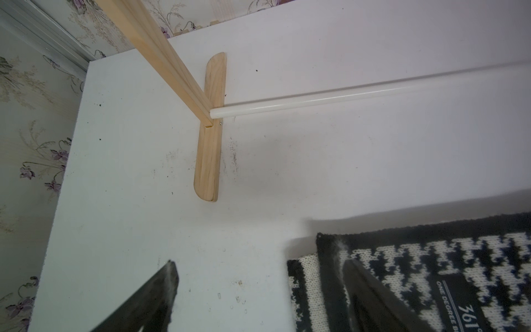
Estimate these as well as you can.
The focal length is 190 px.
Prompt: Let me know the depth of the black-and-white houndstooth scarf at [482, 249]. Use centimetres. Roughly is fine. Just the number.
Response: 16

Prompt: State whether the black-and-white houndstooth scarf at [482, 249] appears left or right of the gripper.
Response: right

